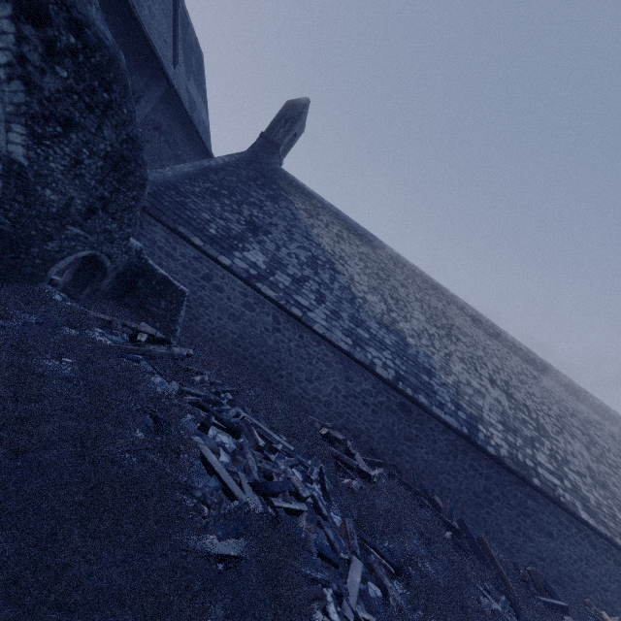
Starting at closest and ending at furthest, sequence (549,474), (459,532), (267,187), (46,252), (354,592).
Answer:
(354,592), (46,252), (459,532), (549,474), (267,187)

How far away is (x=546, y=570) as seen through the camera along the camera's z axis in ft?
36.7

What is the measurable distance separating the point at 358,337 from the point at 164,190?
9082mm

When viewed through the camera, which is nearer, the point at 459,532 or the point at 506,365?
the point at 459,532

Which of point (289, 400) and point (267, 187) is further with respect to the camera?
point (267, 187)

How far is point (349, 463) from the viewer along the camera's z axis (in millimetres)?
8000

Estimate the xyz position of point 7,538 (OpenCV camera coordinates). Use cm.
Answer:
(-209, 157, 214)

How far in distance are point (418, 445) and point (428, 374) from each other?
8.78ft

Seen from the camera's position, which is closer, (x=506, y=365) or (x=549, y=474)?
(x=549, y=474)

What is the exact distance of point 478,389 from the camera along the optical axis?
1303 centimetres

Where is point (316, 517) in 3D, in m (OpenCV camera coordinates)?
(0.11, 3.73, 5.59)

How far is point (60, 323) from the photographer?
6051 mm

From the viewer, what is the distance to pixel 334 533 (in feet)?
17.5

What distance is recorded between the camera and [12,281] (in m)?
5.37

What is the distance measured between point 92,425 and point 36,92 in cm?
440

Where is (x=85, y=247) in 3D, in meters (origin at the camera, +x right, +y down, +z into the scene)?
(-4.61, -1.29, 6.38)

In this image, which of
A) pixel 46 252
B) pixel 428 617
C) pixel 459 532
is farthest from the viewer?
pixel 459 532

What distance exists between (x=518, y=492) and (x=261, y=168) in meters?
18.0

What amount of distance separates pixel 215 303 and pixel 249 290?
4.11 feet

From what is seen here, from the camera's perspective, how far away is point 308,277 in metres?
12.4

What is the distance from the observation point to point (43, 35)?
12.5 ft

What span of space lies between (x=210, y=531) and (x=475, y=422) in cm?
1116

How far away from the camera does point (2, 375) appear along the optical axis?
11.4 feet
